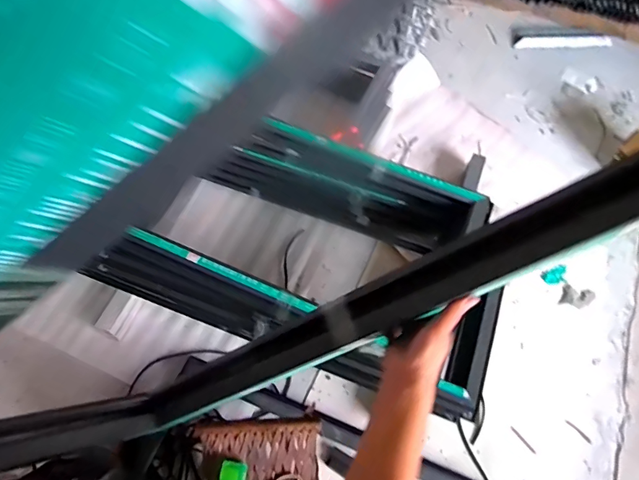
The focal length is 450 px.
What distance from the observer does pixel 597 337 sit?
1669 millimetres

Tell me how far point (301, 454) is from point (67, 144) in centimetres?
117.7

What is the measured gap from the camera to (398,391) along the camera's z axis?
1.645ft

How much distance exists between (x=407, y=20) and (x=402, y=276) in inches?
77.48

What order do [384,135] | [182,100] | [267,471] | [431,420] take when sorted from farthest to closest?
[384,135] → [431,420] → [267,471] → [182,100]

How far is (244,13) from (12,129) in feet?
0.152

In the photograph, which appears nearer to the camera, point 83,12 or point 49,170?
point 83,12

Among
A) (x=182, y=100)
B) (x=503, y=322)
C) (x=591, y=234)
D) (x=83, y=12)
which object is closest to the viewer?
(x=83, y=12)

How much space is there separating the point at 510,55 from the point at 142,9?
2732 mm

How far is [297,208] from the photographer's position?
1638 millimetres

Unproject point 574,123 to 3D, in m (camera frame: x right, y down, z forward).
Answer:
(1.236, -0.561, 2.218)

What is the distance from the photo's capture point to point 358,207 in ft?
4.987

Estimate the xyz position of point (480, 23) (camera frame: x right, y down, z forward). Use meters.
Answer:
(0.884, -1.190, 2.531)

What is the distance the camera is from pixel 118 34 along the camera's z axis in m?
0.071

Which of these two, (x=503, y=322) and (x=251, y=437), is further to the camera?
(x=503, y=322)

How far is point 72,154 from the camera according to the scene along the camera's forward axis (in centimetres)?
9.2

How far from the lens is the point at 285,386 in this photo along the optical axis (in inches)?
58.08

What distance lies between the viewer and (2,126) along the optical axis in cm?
7.8

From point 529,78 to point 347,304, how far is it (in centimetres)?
220.8

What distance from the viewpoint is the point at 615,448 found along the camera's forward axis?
4.750ft

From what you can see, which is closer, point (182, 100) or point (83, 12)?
point (83, 12)

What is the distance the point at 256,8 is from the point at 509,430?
65.45 inches

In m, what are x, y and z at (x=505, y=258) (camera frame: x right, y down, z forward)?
(0.204, 0.021, 0.496)
